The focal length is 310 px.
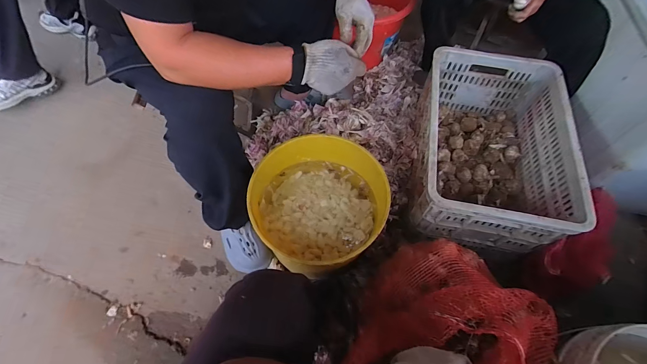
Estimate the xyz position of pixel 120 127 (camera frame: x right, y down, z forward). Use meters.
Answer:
(-0.709, -0.189, 1.097)

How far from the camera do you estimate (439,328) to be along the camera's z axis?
21.78 inches

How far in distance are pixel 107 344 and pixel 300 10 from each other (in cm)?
103.6

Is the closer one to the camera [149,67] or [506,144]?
[149,67]

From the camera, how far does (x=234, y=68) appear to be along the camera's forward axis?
54.9 cm

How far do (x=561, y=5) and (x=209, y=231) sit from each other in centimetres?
145.6

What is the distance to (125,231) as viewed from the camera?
94.1cm

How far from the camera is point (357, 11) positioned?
0.698m

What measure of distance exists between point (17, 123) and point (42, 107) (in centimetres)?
9.2

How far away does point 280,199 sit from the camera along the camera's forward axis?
34.33 inches

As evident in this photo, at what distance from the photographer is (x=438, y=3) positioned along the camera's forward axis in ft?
3.255

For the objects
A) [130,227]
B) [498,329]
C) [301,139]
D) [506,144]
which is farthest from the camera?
[506,144]

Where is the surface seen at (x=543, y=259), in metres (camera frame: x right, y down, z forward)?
(0.555, 0.196, 0.795)

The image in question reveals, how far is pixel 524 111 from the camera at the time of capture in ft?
3.524

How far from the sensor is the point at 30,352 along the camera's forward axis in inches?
30.31

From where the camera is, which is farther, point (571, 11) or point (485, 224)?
point (571, 11)

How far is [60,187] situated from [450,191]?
3.983 feet

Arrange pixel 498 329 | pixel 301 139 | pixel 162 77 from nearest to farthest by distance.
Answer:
pixel 498 329 < pixel 162 77 < pixel 301 139

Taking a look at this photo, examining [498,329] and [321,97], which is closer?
[498,329]

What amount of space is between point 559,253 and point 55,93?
169.3 cm

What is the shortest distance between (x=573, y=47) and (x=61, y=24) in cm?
192.9

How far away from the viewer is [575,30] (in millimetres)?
1013

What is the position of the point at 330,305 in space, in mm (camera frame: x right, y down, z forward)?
(19, 314, 801)
